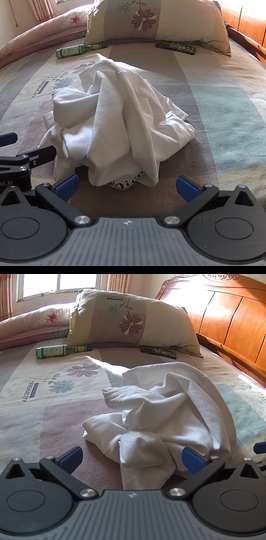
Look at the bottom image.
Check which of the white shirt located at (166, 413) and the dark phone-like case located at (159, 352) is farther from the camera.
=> dark phone-like case
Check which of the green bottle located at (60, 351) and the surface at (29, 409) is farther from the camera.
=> green bottle located at (60, 351)
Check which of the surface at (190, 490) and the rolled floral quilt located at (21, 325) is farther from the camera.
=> rolled floral quilt located at (21, 325)
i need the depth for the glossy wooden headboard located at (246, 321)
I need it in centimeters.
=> 60.0
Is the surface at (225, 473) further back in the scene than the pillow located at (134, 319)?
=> no
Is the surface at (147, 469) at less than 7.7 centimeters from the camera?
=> no
